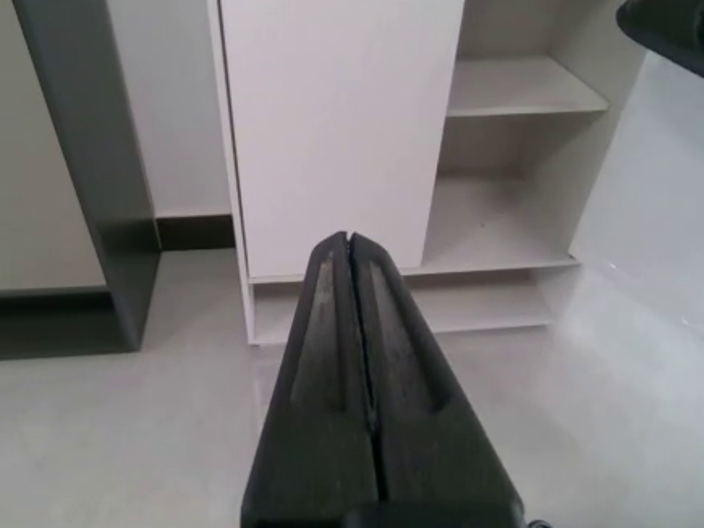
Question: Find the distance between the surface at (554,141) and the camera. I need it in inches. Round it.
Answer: About 22 inches from the camera.

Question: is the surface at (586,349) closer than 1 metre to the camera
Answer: yes

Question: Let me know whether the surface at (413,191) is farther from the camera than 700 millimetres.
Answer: no

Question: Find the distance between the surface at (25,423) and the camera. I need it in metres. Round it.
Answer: The camera is 0.47 metres from the surface at (25,423).

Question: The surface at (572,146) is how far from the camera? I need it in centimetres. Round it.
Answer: About 54 centimetres.

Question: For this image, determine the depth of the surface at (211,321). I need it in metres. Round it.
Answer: I'd say 0.58 metres.

